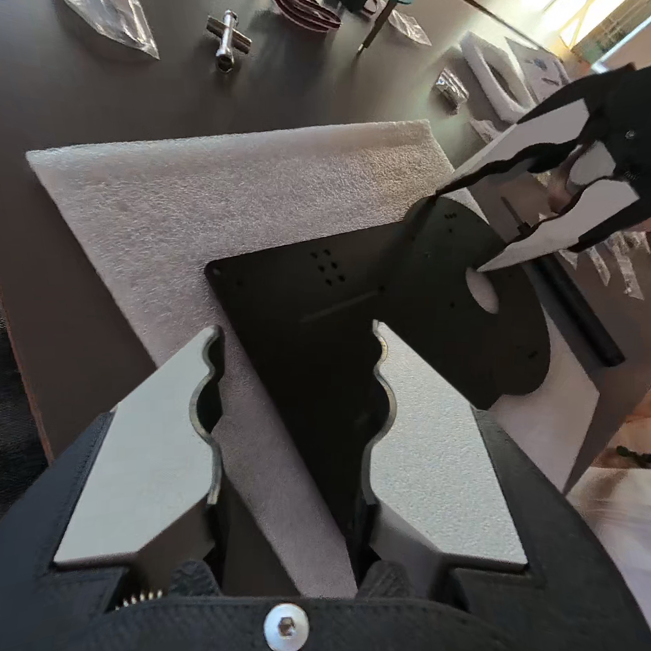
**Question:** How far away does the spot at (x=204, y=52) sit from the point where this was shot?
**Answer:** Approximately 22.8 cm.

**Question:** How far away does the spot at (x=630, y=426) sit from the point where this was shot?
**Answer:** Approximately 283.3 cm.

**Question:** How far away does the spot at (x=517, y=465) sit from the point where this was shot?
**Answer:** Approximately 7.8 cm.

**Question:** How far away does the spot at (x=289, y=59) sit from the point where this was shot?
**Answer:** Approximately 27.9 cm.

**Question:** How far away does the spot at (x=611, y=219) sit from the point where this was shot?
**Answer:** Approximately 27.4 cm.

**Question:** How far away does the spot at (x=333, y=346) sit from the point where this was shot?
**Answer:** Approximately 18.5 cm.

